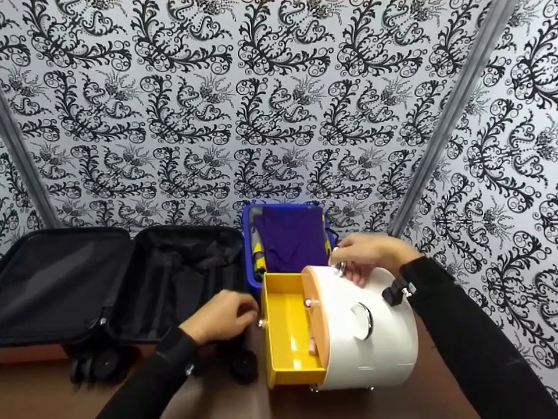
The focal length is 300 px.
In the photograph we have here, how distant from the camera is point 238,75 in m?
0.737

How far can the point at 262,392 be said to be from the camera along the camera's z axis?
0.673 metres

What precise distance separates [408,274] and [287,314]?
0.300m

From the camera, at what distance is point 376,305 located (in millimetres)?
588

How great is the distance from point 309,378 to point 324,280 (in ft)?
0.587

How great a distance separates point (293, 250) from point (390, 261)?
0.356 metres

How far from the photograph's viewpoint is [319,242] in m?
0.960

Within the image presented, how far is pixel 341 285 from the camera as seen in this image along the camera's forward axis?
2.010 ft

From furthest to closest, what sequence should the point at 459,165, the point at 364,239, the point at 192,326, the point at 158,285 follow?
the point at 459,165 → the point at 158,285 → the point at 364,239 → the point at 192,326

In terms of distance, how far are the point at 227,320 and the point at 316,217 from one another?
1.766ft

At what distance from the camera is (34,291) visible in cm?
68.7

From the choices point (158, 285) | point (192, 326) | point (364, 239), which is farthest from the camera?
point (158, 285)

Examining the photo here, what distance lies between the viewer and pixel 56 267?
0.745 meters

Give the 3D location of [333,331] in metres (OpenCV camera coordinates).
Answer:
(0.095, 0.216, 0.555)

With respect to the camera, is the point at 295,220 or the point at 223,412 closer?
the point at 223,412

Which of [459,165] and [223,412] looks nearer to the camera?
[223,412]

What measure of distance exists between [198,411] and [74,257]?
510 millimetres

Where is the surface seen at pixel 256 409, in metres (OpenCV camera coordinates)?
(-0.049, 0.420, 0.640)

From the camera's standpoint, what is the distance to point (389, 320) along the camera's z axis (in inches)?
22.80

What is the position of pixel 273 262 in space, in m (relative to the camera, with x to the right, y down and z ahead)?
(-0.017, 0.141, 0.815)

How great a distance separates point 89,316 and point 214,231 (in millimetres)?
403

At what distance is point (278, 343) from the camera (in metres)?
0.680
